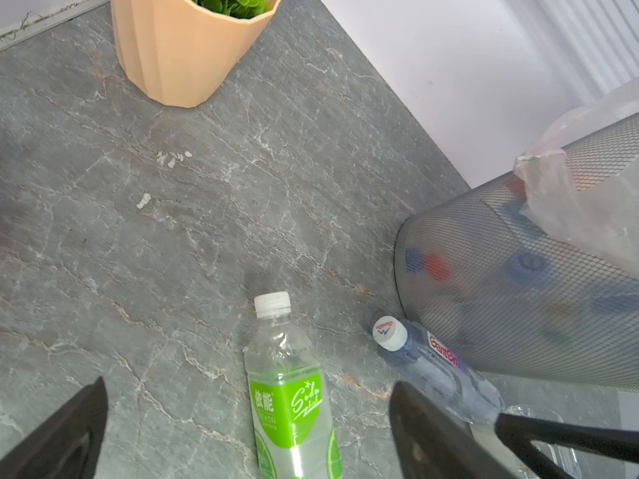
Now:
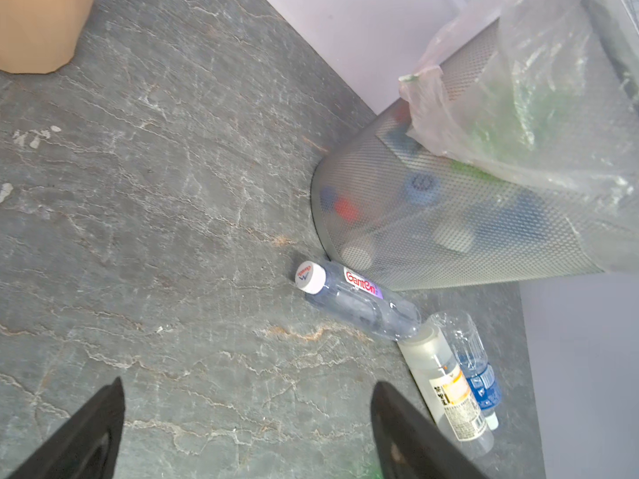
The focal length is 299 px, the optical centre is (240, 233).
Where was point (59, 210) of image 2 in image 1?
[181, 223]
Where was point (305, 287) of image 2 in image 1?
[384, 342]
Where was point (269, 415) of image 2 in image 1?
hidden
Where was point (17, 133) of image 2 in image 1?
[160, 153]
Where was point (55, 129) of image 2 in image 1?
[187, 154]
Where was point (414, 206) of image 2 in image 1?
[518, 285]
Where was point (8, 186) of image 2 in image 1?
[147, 196]
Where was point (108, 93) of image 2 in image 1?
[231, 129]
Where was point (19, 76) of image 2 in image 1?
[167, 108]
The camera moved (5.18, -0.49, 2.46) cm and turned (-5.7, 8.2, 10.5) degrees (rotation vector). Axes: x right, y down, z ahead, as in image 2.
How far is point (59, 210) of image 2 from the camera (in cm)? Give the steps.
Same point in image 1: (181, 223)
Lens distortion: small
With the camera's turn undone = (181, 223) rotated by (5.7, -8.2, -10.5) degrees = (131, 208)
Disparity in x = 131 - 59 = 72 px
Pixels from centre = 131 - 240 = -109 px
Depth = (focal length * move right - pixels from centre * move ahead) / disparity = (299 * 5.18 - (-109) * 2.46) / 72 = (1548.82 - (-268.14)) / 72 = 1816.96 / 72 = 25.2 cm
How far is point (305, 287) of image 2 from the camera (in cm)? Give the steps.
Same point in image 1: (384, 342)
Lens distortion: small
With the camera's turn undone = (384, 342) rotated by (5.7, -8.2, -10.5) degrees = (345, 283)
Disparity in x = 345 - 305 = 40 px
Pixels from centre = 345 - 240 = 105 px
Depth = (focal length * move right - pixels from centre * move ahead) / disparity = (299 * 5.18 - 105 * 2.46) / 40 = (1548.82 - 258.3) / 40 = 1290.52 / 40 = 32.3 cm
